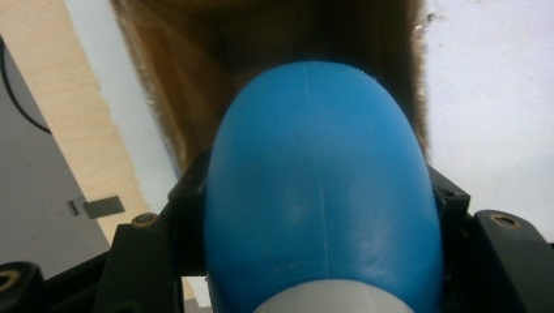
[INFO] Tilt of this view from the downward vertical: 19 degrees
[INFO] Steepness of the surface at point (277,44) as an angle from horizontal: 3 degrees
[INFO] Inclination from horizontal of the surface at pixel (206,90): 87 degrees
